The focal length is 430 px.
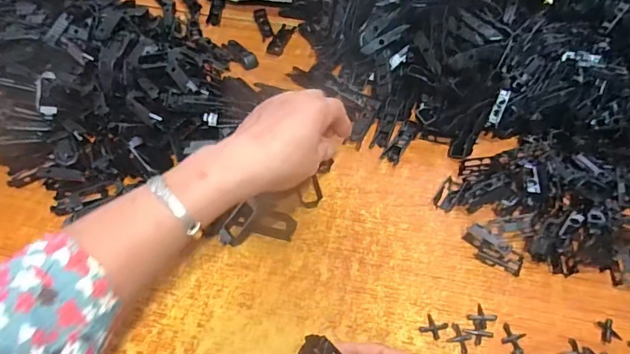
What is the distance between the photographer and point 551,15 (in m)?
0.568

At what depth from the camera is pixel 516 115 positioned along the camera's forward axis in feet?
1.519

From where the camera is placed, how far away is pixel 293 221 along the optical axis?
414 millimetres

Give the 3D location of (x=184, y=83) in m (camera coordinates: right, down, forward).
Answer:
(-0.136, -0.097, 0.453)

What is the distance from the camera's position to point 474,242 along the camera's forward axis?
39.9cm

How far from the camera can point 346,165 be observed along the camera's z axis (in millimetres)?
459

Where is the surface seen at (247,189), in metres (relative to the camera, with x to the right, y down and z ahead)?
(-0.049, 0.009, 0.314)

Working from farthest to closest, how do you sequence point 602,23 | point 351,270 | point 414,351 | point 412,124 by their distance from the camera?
point 602,23
point 412,124
point 351,270
point 414,351

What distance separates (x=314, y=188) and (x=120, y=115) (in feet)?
0.711

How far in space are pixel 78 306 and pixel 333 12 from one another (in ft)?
1.536

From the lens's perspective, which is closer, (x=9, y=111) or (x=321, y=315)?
(x=321, y=315)

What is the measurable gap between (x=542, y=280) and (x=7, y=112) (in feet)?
1.777

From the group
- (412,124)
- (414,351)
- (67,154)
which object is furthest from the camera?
(412,124)

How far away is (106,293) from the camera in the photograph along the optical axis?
0.260 metres

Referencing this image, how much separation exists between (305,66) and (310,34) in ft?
0.262

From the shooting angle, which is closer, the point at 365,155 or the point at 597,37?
the point at 365,155

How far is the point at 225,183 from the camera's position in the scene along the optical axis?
0.302 meters

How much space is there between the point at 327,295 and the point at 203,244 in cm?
12.2

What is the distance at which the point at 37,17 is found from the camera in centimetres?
57.8

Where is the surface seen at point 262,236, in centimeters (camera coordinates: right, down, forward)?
(-4.8, 5.5, 40.3)

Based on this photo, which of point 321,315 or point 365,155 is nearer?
point 321,315

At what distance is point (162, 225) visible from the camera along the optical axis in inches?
11.11

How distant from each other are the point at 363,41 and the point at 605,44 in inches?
11.85
